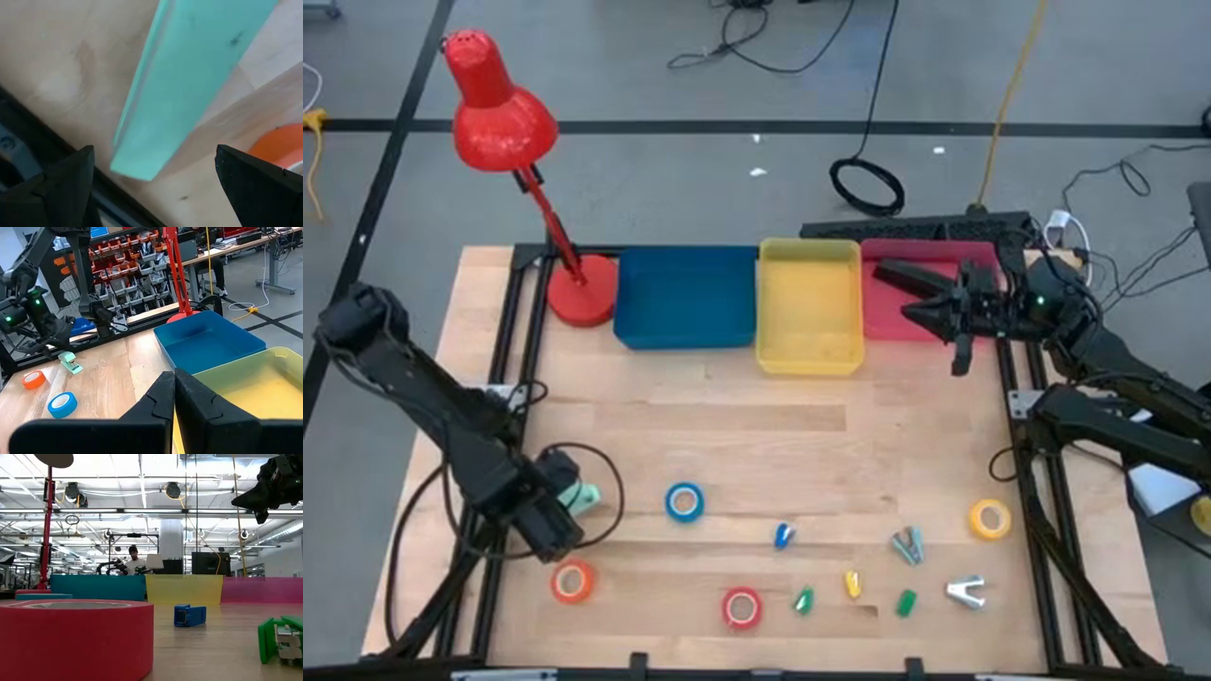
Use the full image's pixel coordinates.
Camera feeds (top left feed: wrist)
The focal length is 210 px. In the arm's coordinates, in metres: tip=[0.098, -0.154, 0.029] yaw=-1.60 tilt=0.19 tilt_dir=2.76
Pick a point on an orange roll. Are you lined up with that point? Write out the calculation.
Orange roll: pixel (296, 145)
Going straight down, the gripper lands at: (152, 151)
Gap right in the picture ≈ 0.090 m
Gap up in the picture ≈ -0.008 m (as if seen from straight overhead; perspective puts the point's pixel above the landing spot)
Picture right, in the arm's axes = (cos(yaw), sin(yaw)) = (cos(-1.60), sin(-1.60)) = (-0.029, -1.000)
Picture up, in the arm's axes = (-sin(yaw), cos(yaw)) = (1.000, -0.029)
Move = gap right * picture right + gap up * picture up = 0.090 * (-0.029, -1.000) + (-0.008) * (1.000, -0.029) = (-0.011, -0.090) m
Goal = tip + move = (0.098, -0.154) + (-0.011, -0.090) = (0.087, -0.244) m
Distance to move = sqrt((-0.011)^2 + (-0.090)^2) = 0.091 m
Lined up (within 0.02 m)? 0.091 >= 0.02, so no
